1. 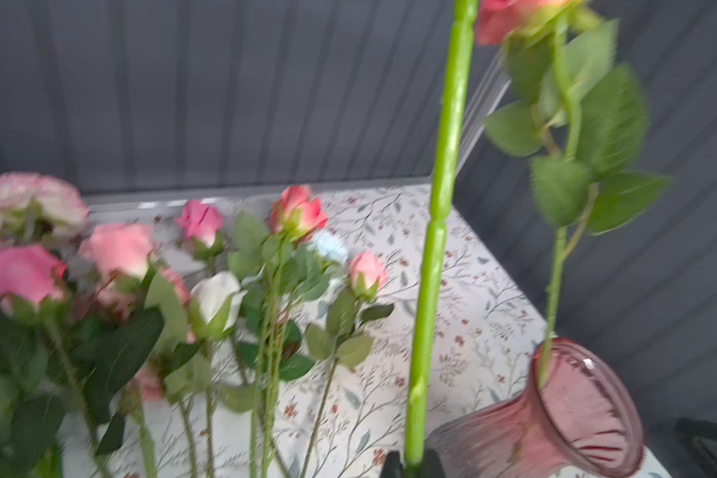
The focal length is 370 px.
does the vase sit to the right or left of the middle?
right
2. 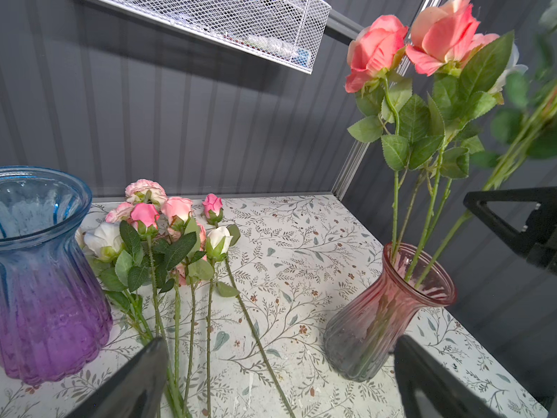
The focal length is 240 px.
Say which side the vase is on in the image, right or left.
left
